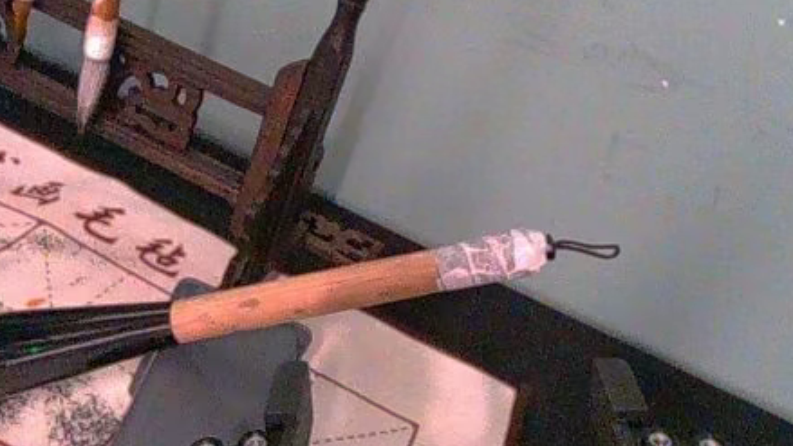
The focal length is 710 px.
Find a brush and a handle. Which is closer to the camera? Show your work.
Brush: at (102, 31), depth ≈ 30.5 cm
Handle: at (515, 255), depth ≈ 20.9 cm
Compare the depths: 20.9 < 30.5
Answer: handle
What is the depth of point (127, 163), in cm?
40.6
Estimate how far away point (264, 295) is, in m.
0.213
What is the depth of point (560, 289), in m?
0.446
